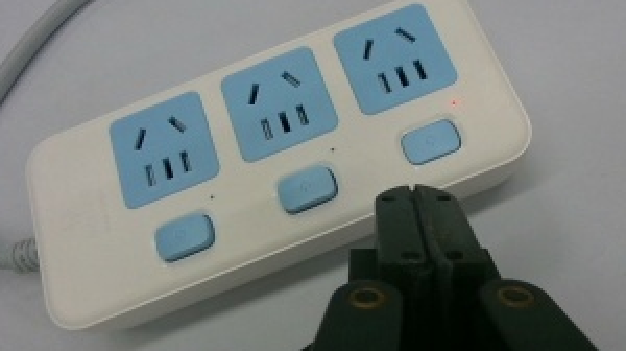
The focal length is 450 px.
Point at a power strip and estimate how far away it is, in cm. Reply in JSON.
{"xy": [218, 182], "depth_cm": 14.8}
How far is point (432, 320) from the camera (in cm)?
8.0
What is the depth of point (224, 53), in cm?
19.7
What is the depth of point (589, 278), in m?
0.157
